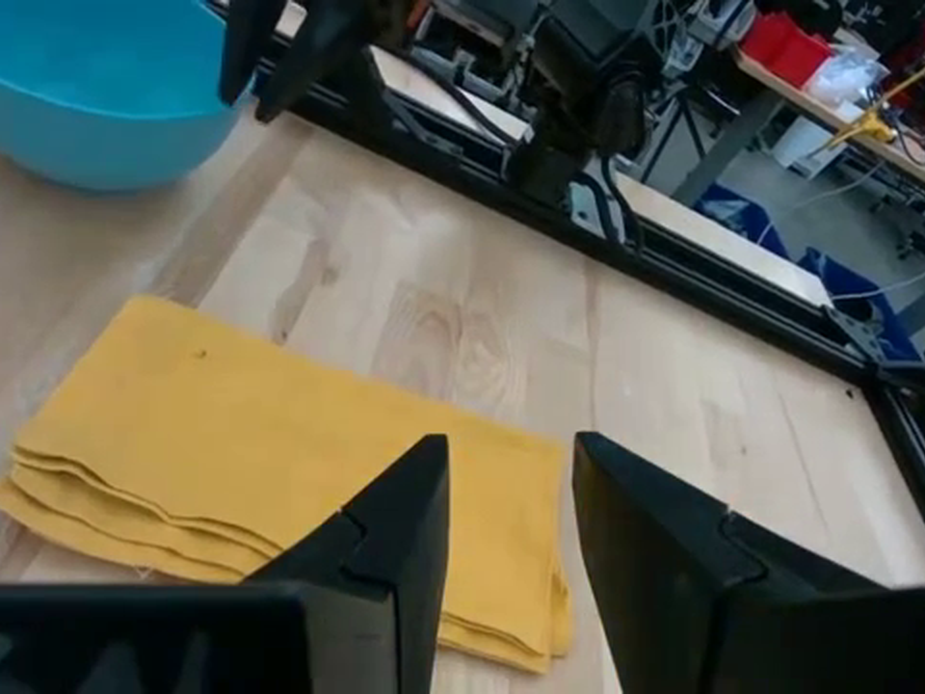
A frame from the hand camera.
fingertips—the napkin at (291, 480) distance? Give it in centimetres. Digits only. 17.5
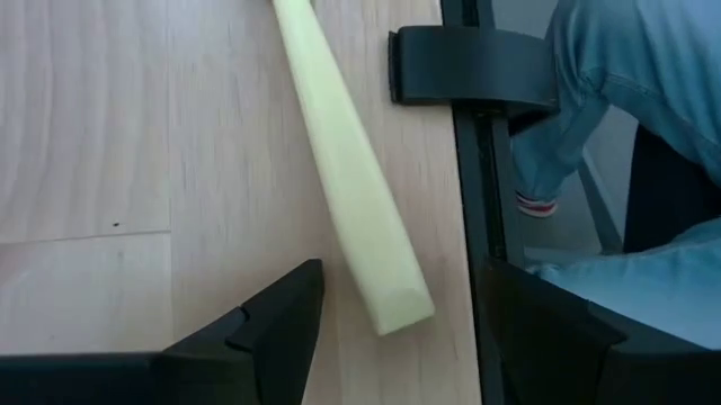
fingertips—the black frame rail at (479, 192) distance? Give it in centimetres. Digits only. 4.0
